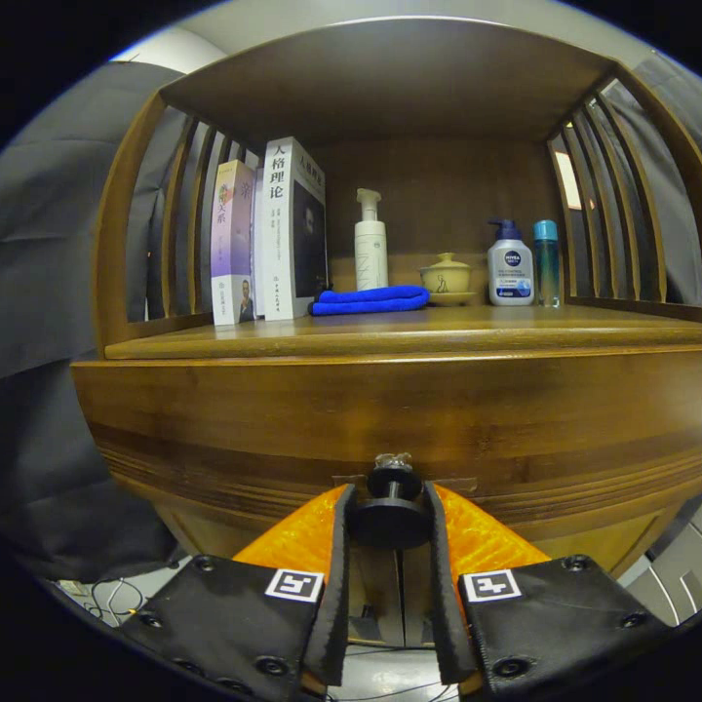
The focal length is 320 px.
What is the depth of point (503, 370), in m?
0.148
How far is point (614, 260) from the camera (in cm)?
31.4
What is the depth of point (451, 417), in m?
0.155
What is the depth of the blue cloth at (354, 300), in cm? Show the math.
Real size ≈ 13.3 cm
Edge pixels: (313, 303), (428, 296)
Size in pixels = sqrt((428 - 313)^2 + (303 - 296)^2) = 115 px
Distance = focal length * real size / size in pixels = 320 * 13.3 / 115 = 37.0 cm
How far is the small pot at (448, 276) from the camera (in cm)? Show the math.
Real size ≈ 6.7 cm
Edge pixels: (420, 273), (470, 273)
Size in pixels = 470 - 420 = 50 px
Distance = focal length * real size / size in pixels = 320 * 6.7 / 50 = 42.9 cm
